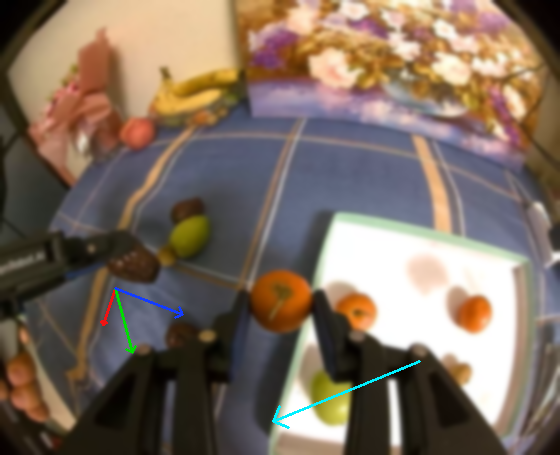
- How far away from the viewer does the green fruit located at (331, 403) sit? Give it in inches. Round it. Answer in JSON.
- {"answer_in": 5}
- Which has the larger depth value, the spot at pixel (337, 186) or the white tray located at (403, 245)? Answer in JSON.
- {"answer": "spot at pixel (337, 186)"}
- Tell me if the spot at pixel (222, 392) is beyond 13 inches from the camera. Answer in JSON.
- {"answer": false}
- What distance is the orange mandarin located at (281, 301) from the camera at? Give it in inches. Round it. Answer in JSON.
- {"answer_in": 4}
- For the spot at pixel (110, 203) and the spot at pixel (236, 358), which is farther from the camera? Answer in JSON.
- {"answer": "spot at pixel (110, 203)"}
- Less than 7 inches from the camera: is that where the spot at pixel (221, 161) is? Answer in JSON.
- {"answer": false}
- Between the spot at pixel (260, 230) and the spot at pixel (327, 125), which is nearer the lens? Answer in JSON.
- {"answer": "spot at pixel (260, 230)"}
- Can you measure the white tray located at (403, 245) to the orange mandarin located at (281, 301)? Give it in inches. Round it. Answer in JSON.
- {"answer_in": 6}
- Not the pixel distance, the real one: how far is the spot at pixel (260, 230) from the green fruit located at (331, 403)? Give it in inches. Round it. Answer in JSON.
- {"answer_in": 7}
